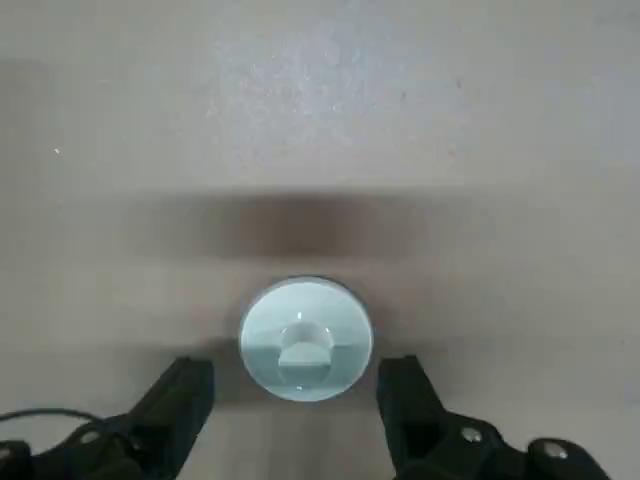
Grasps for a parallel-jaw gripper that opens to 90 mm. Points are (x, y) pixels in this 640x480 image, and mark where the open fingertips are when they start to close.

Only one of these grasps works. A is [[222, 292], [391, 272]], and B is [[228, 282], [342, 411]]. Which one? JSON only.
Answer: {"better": "B", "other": "slips"}

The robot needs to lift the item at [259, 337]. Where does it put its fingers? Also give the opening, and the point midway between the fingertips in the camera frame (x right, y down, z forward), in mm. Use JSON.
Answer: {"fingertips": [[217, 332], [394, 337]], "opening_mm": 80, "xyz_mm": [-8, 42, 176]}

